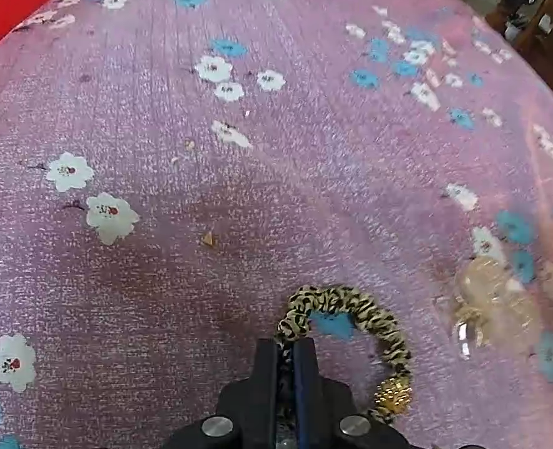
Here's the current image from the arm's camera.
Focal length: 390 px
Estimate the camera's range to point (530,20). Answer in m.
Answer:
2.138 m
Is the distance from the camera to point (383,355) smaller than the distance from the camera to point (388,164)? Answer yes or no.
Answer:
yes
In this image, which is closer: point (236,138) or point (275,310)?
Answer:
point (275,310)
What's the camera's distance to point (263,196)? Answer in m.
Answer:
0.173 m
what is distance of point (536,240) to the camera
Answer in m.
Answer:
0.204 m
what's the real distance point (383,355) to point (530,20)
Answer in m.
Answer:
3.171 m
